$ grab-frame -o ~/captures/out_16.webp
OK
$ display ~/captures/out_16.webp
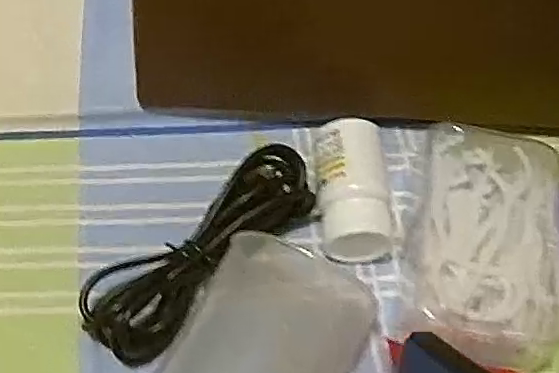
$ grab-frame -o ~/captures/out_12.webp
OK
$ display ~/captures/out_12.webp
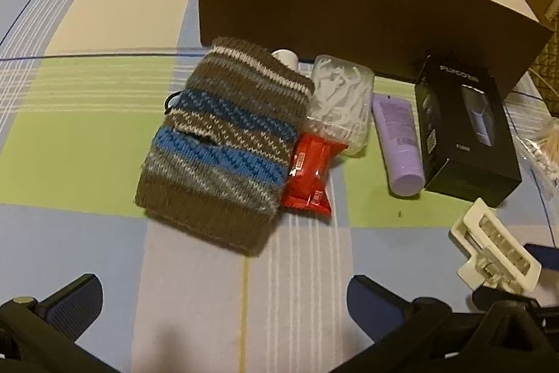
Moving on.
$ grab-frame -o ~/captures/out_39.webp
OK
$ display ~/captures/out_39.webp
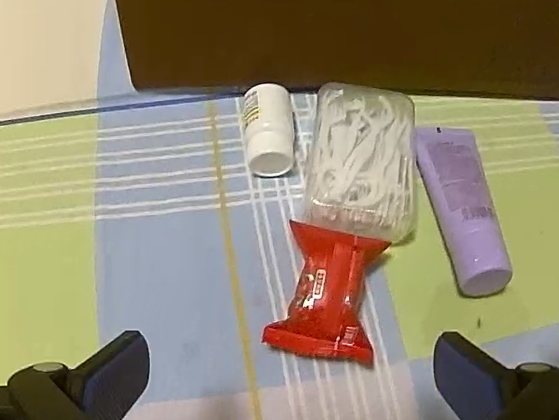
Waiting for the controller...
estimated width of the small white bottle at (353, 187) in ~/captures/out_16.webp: 3 centimeters.
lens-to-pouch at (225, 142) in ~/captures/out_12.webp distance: 25 centimeters.
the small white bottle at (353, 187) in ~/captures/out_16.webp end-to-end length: 5 centimeters.
